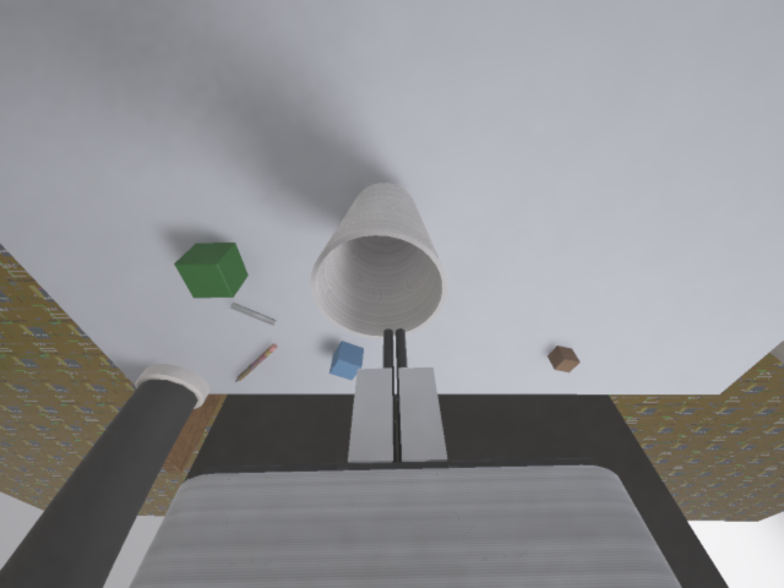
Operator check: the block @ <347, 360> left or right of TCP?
My answer: left.
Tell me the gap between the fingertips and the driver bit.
Around 246 mm to the driver bit.
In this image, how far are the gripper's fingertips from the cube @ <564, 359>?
298 mm, roughly.
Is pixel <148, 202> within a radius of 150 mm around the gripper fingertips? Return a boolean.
false
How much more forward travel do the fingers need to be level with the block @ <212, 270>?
113 mm forward.
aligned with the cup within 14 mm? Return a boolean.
false
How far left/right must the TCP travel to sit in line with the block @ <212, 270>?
Best guess: 160 mm left.
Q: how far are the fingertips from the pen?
306 mm in a straight line.
